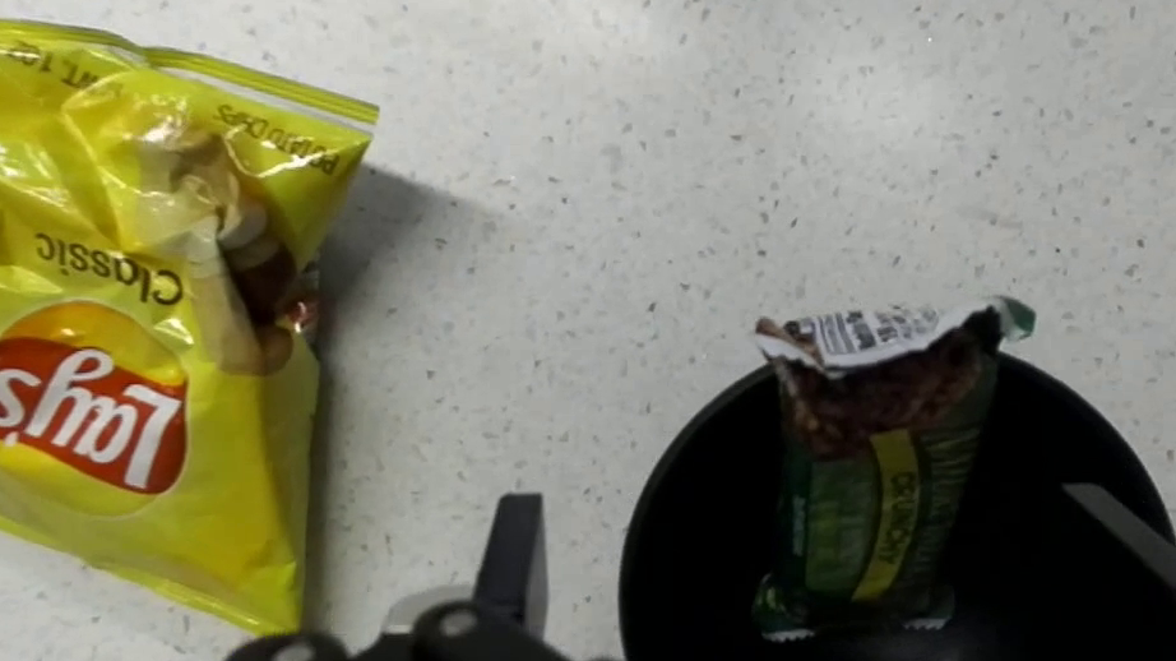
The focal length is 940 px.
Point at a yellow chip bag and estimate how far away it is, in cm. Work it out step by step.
Location: (156, 165)
Edges: (86, 560), (163, 50)
Size in pixels = √((163 - 86)² + (560 - 50)²) = 516 px
Actual size ≈ 14.3 cm
Distance from the camera = focal length · actual size / size in pixels = 940 · 14.3 / 516 = 26.1 cm
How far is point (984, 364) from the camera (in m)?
0.184
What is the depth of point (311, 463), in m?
0.282
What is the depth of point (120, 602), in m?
0.293
